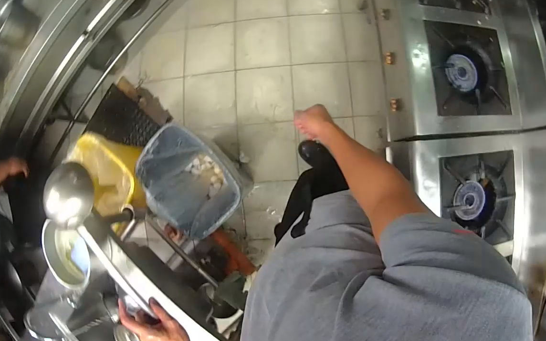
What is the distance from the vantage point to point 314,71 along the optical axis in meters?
1.484

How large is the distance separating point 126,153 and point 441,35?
1.671 m

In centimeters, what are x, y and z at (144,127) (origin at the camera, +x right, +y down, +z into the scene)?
(-76.3, -23.6, 159.9)

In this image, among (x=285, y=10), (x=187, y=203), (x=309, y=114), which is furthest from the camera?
(x=285, y=10)

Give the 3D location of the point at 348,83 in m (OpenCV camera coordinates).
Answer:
(0.394, -0.456, 1.467)

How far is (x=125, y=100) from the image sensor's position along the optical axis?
160.7 centimetres

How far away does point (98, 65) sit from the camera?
1.460 meters

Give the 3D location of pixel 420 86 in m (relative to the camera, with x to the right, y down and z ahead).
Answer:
(0.414, -0.234, 0.732)

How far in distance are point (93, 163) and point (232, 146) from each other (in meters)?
0.711

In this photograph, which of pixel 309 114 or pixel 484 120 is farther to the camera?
pixel 484 120

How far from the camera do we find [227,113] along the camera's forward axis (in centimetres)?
154.3

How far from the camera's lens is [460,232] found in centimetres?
22.6

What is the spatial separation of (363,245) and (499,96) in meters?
0.735

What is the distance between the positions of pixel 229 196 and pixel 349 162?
2.174 ft

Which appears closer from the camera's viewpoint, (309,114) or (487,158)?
(309,114)

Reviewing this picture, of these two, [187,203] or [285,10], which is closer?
[187,203]

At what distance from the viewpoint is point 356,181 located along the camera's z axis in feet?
1.618

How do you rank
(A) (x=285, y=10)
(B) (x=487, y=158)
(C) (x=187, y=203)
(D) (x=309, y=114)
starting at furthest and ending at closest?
(A) (x=285, y=10) > (C) (x=187, y=203) > (B) (x=487, y=158) > (D) (x=309, y=114)

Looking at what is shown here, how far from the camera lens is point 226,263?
1.488 m

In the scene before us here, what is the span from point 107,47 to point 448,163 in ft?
5.913

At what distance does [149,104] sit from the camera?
62.38 inches

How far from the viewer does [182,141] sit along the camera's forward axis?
1.199m

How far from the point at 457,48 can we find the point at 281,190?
3.548ft
